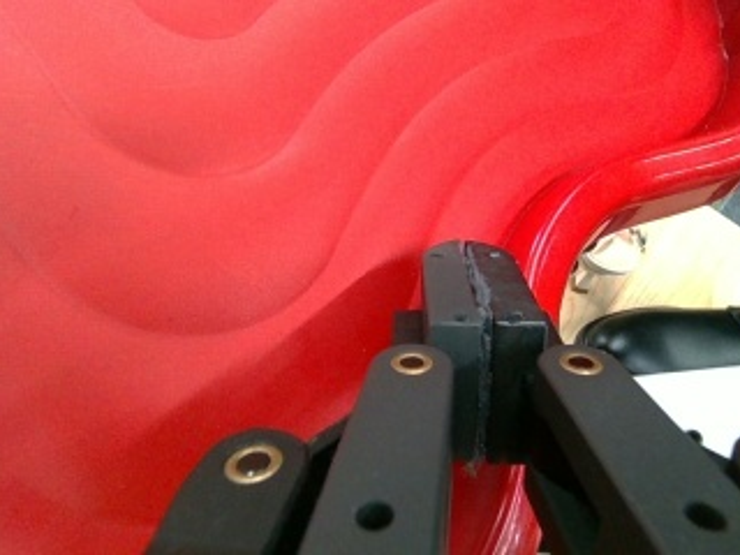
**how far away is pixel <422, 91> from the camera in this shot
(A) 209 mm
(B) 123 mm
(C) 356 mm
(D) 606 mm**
(B) 123 mm

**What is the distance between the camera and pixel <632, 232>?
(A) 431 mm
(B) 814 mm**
(A) 431 mm

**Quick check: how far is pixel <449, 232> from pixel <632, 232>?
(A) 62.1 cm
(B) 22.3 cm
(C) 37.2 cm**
(C) 37.2 cm

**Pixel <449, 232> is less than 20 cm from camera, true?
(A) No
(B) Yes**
(B) Yes

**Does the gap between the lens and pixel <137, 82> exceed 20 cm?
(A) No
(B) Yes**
(A) No

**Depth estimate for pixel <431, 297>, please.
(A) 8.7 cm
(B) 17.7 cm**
(A) 8.7 cm

